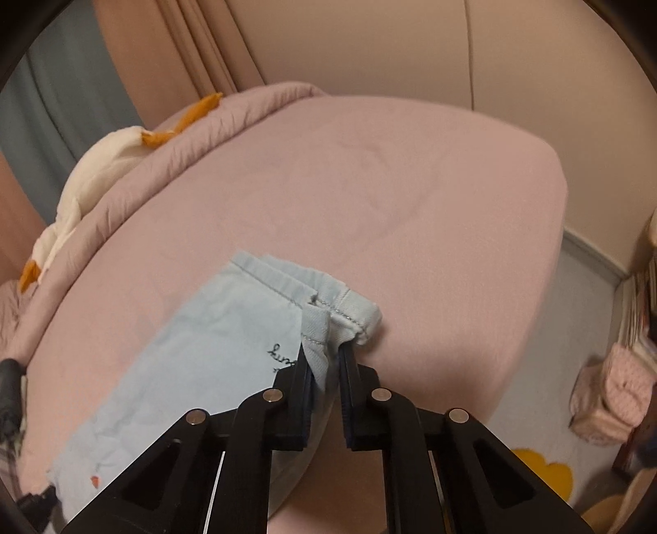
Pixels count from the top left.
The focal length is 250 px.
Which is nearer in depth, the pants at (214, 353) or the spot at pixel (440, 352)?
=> The spot at pixel (440, 352)
